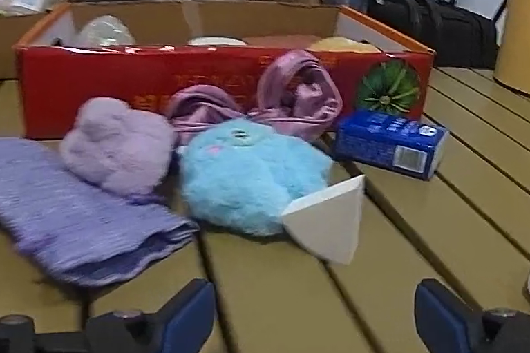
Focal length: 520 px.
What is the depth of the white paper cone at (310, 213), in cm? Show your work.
Physical size ~ 3.9 cm
Edges: (283, 210), (360, 221)
Size in the image = sqrt((360 - 283)**2 + (221 - 210)**2) = 78 px
Distance from the camera = focal length * physical size / size in the image = 520 * 3.9 / 78 = 26.0 cm
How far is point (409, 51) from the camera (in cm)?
44.1
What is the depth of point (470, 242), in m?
0.28
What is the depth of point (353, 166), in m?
0.36
